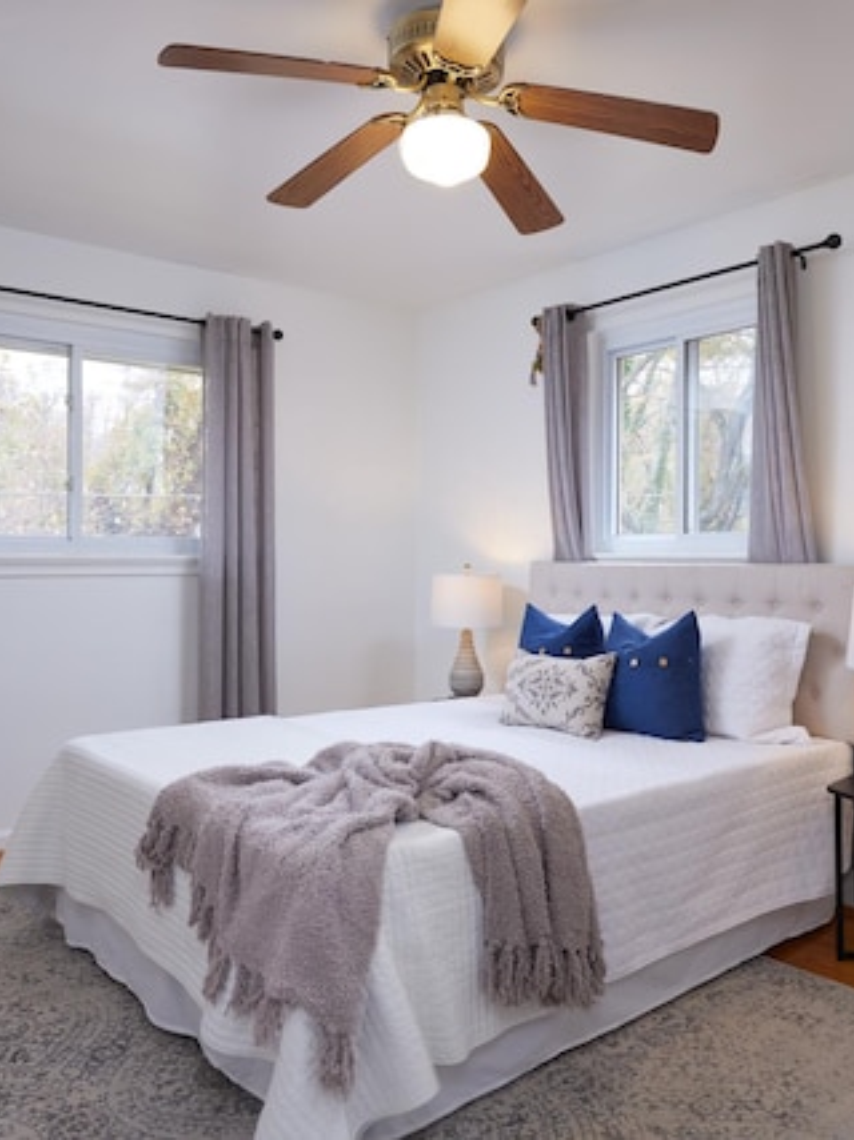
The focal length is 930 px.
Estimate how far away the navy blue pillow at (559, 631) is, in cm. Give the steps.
Edges: (519, 632), (604, 634)
Real size ≈ 31.7 cm
Size in the image = √((604 - 519)² + (634 - 632)²) = 85 px
Depth = focal length × real size / size in the image = 930 × 31.7 / 85 = 346.8 cm
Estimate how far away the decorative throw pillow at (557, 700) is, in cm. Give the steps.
Edges: (501, 695), (607, 695)
Real size ≈ 36.0 cm
Size in the image = 607 - 501 = 106 px
Depth = focal length × real size / size in the image = 930 × 36.0 / 106 = 315.8 cm
